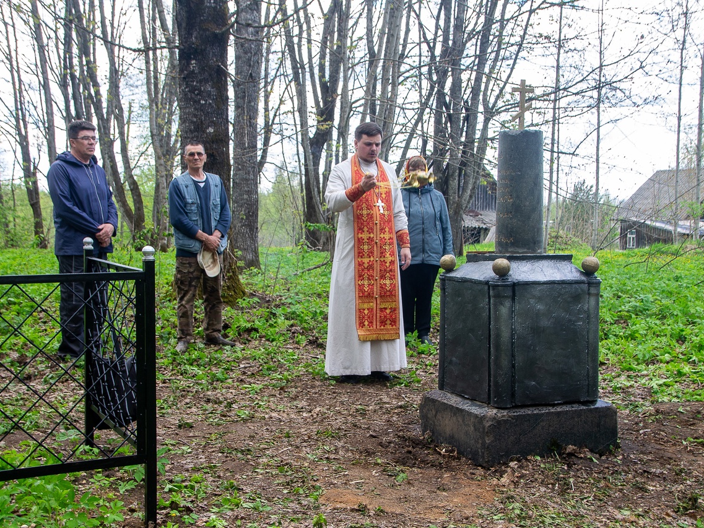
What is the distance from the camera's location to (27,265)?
11643 millimetres

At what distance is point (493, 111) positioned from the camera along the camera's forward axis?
7810 millimetres

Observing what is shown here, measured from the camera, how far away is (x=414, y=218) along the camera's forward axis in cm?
688

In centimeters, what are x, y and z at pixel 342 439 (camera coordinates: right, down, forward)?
(-7, 117, 404)

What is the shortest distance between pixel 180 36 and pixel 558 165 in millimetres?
5171

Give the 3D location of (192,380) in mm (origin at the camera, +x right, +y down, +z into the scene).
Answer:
(-1416, 1035, 5350)

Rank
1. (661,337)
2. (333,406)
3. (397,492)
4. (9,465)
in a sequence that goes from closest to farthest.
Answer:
1. (9,465)
2. (397,492)
3. (333,406)
4. (661,337)

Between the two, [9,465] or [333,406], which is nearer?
[9,465]

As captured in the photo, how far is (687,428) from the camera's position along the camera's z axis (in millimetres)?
4111

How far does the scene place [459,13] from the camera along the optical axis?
11099 millimetres

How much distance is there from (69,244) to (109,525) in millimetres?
3471

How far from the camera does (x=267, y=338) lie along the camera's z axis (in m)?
7.06

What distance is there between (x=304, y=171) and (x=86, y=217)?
11366 mm

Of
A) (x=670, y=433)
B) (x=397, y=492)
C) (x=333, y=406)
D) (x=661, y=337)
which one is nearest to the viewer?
(x=397, y=492)

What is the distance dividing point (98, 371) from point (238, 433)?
123 centimetres

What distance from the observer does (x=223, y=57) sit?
7.43 meters

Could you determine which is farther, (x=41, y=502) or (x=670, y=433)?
(x=670, y=433)

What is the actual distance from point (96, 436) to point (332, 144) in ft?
32.9

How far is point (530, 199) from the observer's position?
388 centimetres

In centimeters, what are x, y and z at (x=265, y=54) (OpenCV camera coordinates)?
(-218, -532, 1529)

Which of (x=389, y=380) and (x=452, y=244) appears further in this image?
(x=452, y=244)

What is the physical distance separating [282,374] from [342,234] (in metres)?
1.46

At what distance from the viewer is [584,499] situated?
10.1 feet
